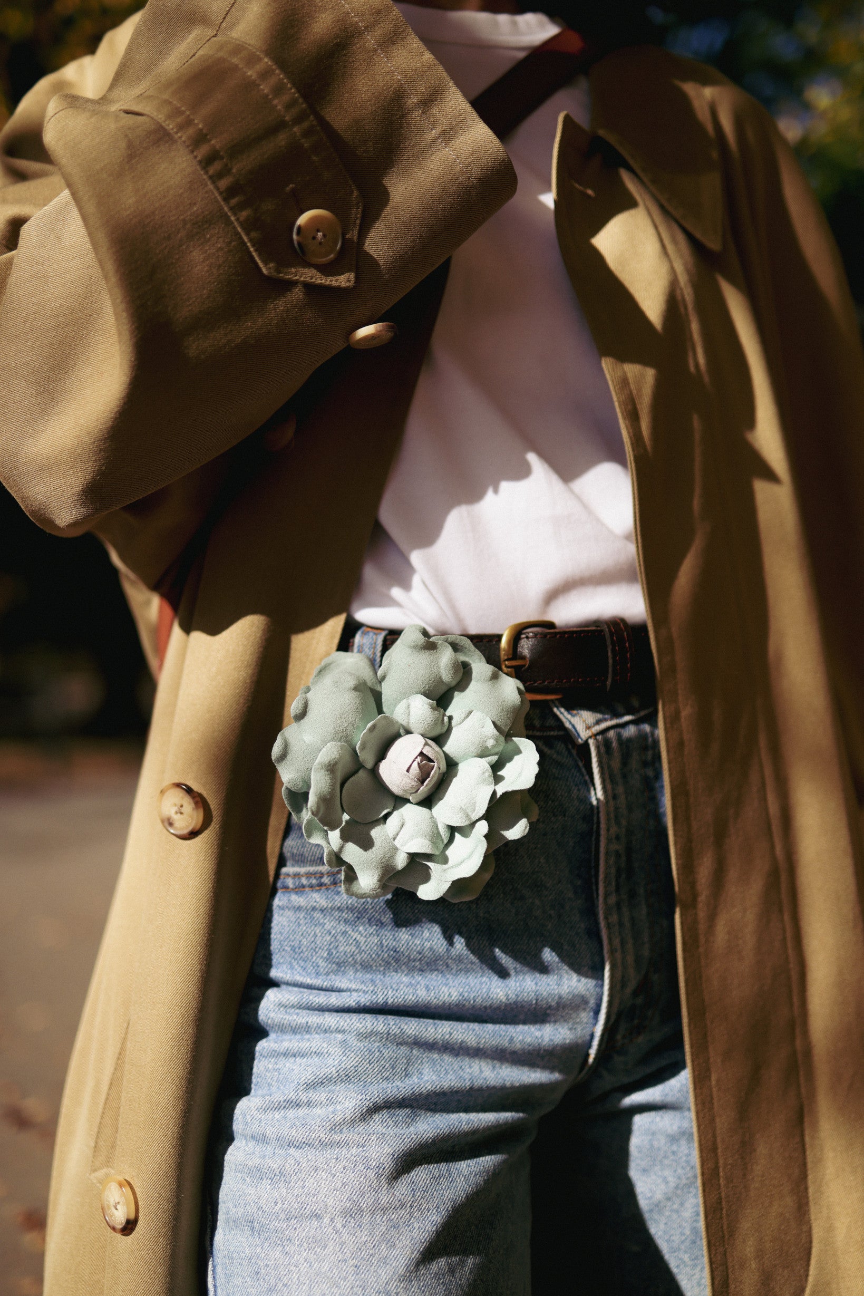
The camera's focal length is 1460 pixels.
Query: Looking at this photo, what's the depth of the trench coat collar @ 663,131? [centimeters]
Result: 77.9
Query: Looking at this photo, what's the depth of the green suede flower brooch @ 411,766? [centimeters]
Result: 63.7
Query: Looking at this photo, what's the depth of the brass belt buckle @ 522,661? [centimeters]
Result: 67.6
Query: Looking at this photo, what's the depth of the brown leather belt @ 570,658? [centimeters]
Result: 68.3
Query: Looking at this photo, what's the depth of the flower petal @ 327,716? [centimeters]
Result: 63.9
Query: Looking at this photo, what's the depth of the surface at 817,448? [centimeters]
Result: 83.3
